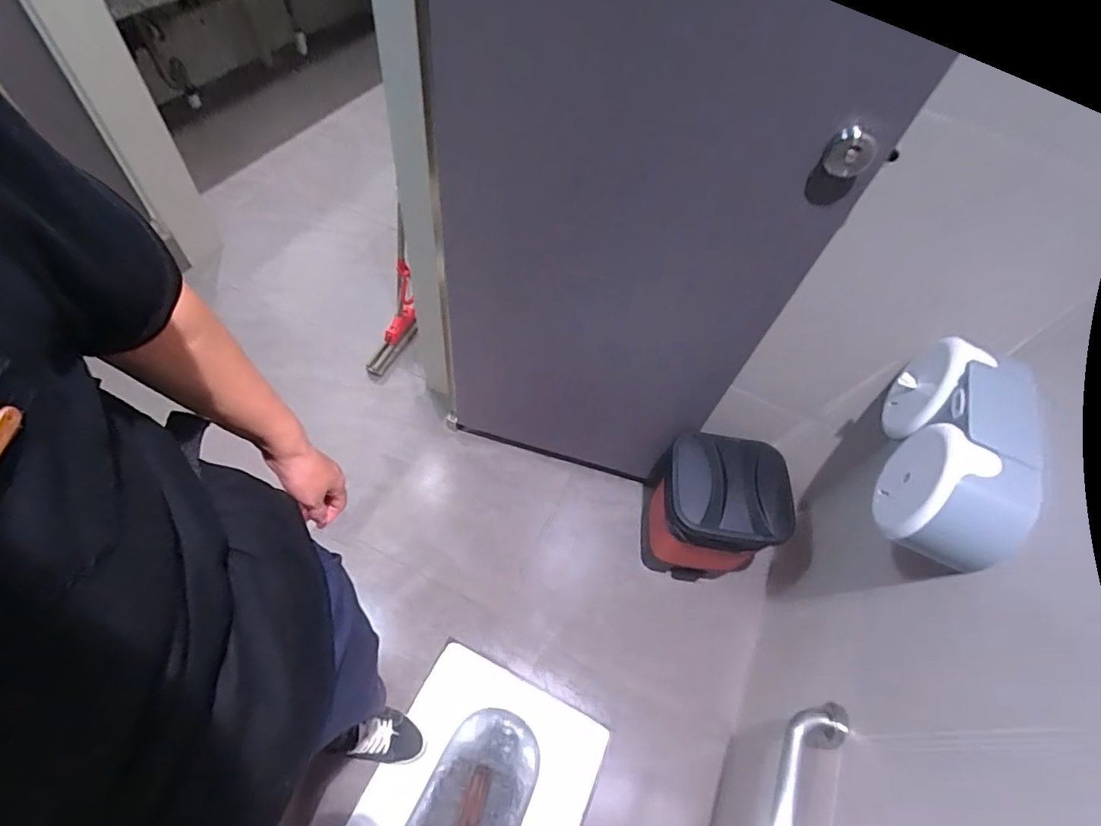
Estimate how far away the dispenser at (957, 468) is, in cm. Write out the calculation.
Opposite edges: (956, 336), (956, 571)
Physical size ~ 37.2 cm
Apparent size = 571 - 336 = 235 px
Focal length ~ 520 px
Depth = focal length * physical size / apparent size = 520 * 37.2 / 235 = 82.3 cm
